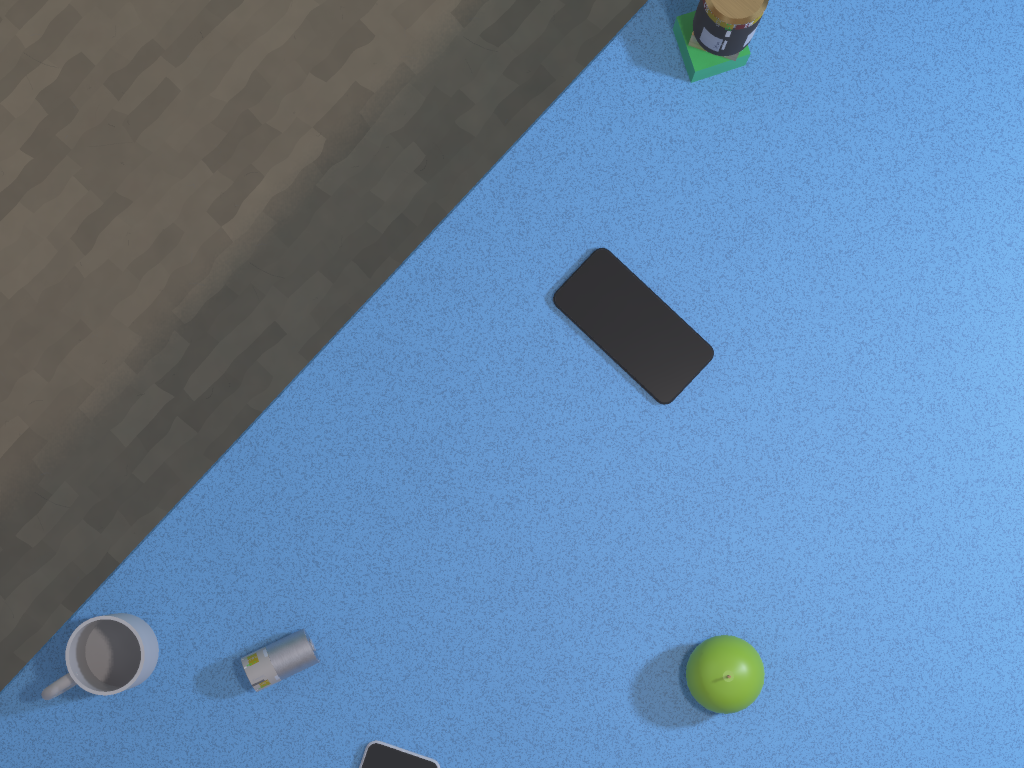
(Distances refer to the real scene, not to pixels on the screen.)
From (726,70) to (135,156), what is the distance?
91.5 centimetres

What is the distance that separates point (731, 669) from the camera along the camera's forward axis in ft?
6.807

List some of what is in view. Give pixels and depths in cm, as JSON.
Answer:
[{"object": "mug", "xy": [108, 656], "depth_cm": 213.4}]

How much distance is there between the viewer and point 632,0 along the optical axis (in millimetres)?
2840

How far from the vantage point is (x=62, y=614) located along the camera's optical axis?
2.793 m

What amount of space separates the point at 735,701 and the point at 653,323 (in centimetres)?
34.1

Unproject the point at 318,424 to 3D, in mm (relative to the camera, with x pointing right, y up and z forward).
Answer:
(-172, -36, 2152)

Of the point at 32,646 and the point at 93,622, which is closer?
the point at 93,622

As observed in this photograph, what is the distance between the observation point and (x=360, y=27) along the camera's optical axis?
111.74 inches

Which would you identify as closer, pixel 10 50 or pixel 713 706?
pixel 713 706

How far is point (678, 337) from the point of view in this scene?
214.9 cm

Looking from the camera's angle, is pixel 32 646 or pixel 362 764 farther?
pixel 32 646

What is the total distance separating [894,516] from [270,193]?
3.222ft

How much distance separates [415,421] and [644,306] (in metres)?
0.228

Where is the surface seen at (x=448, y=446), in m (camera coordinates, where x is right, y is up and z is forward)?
(-0.057, -0.056, 2.151)

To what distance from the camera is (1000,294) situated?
2.159 m

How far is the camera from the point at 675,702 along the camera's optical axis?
2.135 meters

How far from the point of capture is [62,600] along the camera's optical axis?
2.794 m
